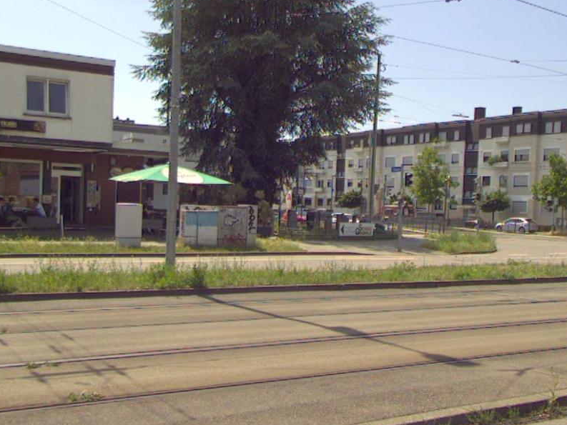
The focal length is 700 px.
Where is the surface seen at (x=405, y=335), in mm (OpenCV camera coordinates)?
(1428, 1399, 8379)

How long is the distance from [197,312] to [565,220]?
68448 millimetres

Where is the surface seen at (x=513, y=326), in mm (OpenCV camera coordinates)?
(2999, 1440, 9400)

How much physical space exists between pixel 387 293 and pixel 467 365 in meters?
5.33

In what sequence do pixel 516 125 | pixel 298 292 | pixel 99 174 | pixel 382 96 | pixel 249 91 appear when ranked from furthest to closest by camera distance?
1. pixel 516 125
2. pixel 382 96
3. pixel 249 91
4. pixel 99 174
5. pixel 298 292

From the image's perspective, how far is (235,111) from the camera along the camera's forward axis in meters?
39.6

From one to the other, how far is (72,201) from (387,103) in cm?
1877

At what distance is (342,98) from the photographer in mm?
40512

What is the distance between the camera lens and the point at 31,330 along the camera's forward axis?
740cm

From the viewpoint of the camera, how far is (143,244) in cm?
2257

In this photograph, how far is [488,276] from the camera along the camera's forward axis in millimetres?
15941

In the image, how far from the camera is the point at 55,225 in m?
27.6

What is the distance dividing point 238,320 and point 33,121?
2088cm

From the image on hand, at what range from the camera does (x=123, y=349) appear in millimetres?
6766

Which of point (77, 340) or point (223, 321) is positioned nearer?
point (77, 340)

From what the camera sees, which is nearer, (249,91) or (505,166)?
(249,91)

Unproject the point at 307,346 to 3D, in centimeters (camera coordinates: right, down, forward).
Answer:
(25, 137, 748)

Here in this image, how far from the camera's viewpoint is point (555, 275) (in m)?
17.0

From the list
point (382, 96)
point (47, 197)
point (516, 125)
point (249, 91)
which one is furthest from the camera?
point (516, 125)

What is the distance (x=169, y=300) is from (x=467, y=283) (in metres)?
6.87

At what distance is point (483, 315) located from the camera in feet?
33.4

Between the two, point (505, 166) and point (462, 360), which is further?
point (505, 166)

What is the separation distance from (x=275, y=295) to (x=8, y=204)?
19.3 m
